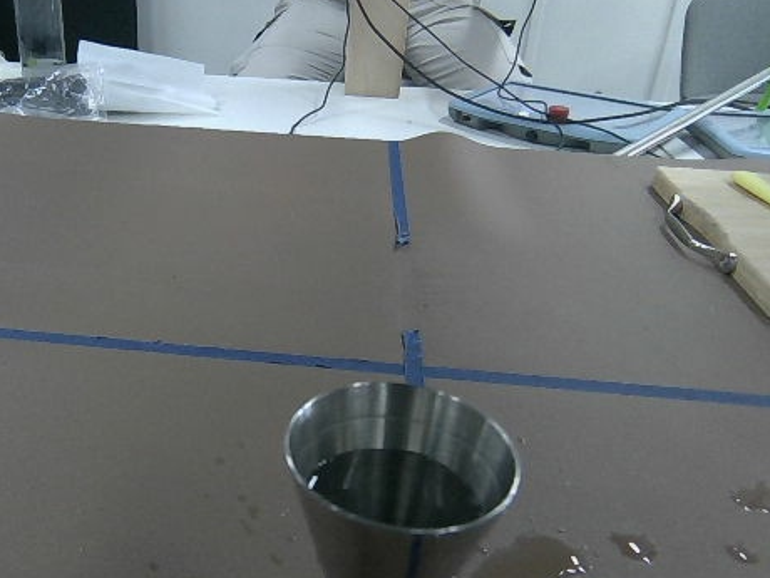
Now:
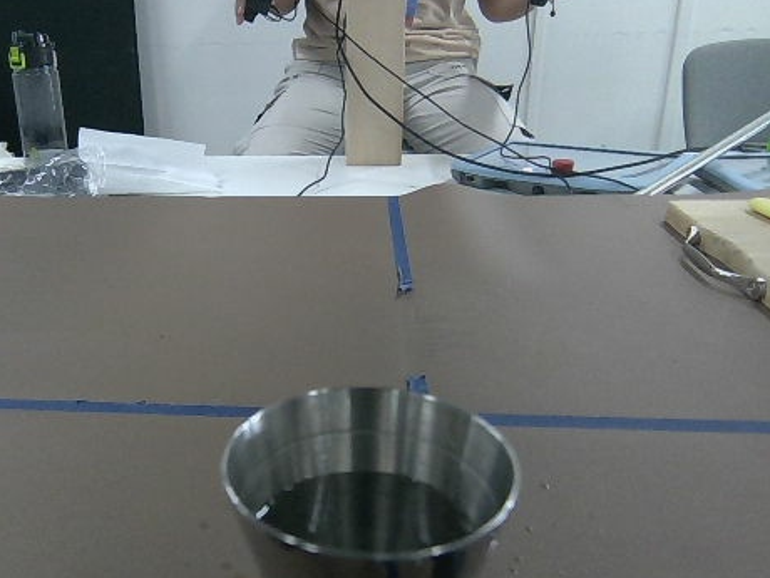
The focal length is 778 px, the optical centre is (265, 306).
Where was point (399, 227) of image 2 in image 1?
[398, 175]
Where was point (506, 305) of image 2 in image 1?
[496, 264]
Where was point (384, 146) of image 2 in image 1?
[383, 77]
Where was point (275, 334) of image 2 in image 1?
[280, 280]
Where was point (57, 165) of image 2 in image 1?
[58, 79]
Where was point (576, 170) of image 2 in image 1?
[571, 117]
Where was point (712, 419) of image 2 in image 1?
[674, 387]
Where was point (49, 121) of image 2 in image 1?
[48, 30]
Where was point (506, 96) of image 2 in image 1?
[508, 31]
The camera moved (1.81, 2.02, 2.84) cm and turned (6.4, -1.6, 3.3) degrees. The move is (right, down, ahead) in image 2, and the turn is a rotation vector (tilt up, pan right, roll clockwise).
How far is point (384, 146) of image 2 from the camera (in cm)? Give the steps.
Same point in image 1: (383, 77)
Lens distortion: small
Corrected for the turn = (383, 77) rotated by (-6.4, 1.6, -3.3) degrees = (391, 161)
Disparity in y = 161 - 146 = 15 px
Pixels from centre = 161 - 306 = -145 px
Depth = (focal length * move down - pixels from centre * move ahead) / disparity = (778 * 2.02 - (-145) * 2.84) / 15 = (1571.56 - (-411.8)) / 15 = 1983.36 / 15 = 132.2 cm
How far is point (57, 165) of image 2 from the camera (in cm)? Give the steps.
Same point in image 1: (58, 79)
Lens distortion: small
Corrected for the turn = (58, 79) rotated by (-6.4, 1.6, -3.3) degrees = (76, 183)
Disparity in x = 76 - 57 = 19 px
Pixels from centre = 76 - 265 = -189 px
Depth = (focal length * move right - pixels from centre * move ahead) / disparity = (778 * 1.81 - (-189) * 2.84) / 19 = (1408.18 - (-536.76)) / 19 = 1944.94 / 19 = 102.4 cm
